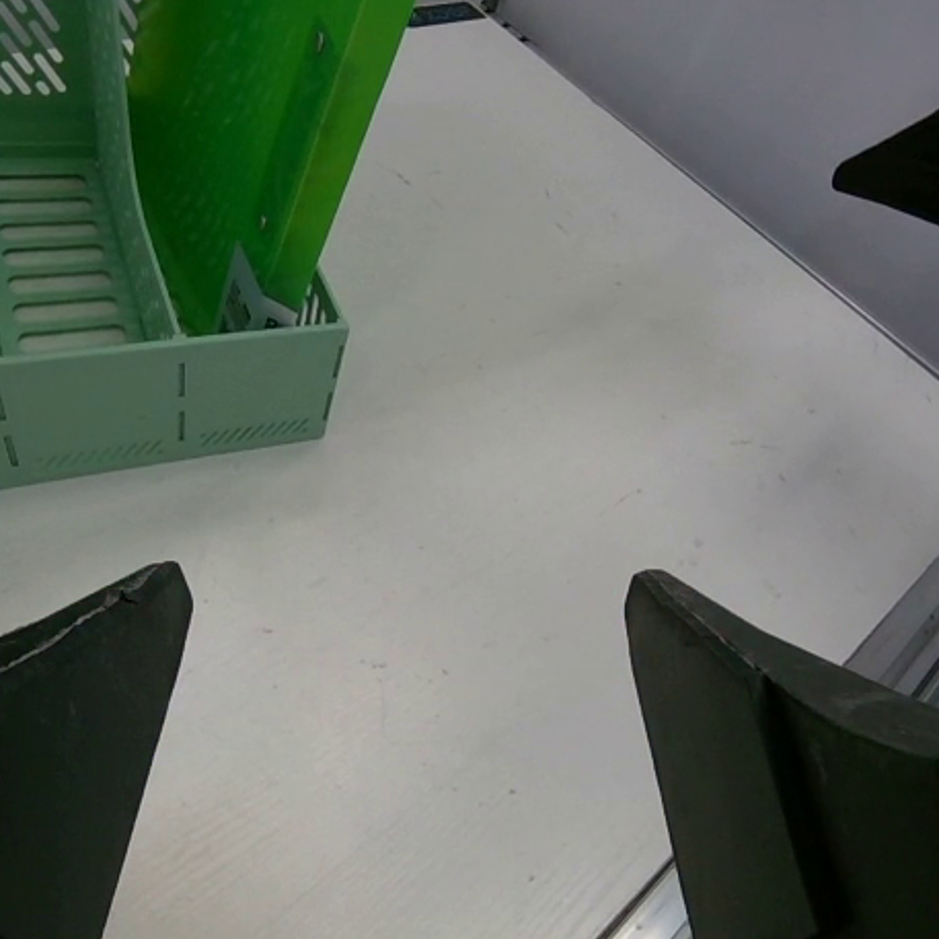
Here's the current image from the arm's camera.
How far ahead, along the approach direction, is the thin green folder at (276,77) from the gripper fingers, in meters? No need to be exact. That'd be 0.28 m.
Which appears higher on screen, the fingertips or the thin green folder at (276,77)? In the photo, the thin green folder at (276,77) appears higher than the fingertips.
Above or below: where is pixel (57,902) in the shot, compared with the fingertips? In the shot, pixel (57,902) is below the fingertips.
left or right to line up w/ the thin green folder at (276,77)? The thin green folder at (276,77)? left.
